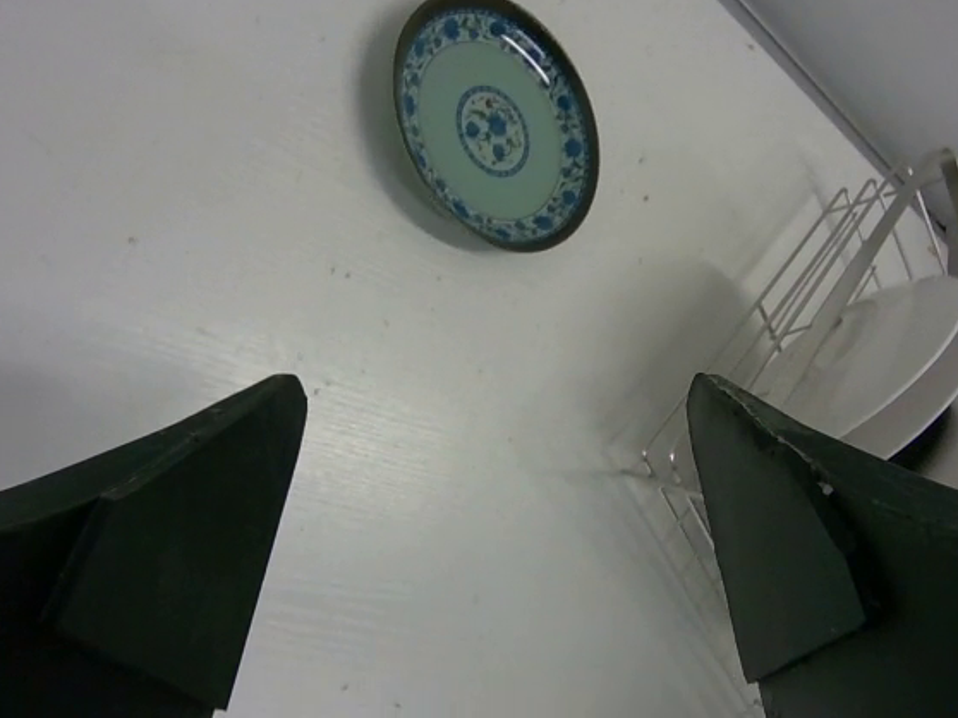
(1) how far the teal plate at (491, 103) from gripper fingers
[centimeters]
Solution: 27.0
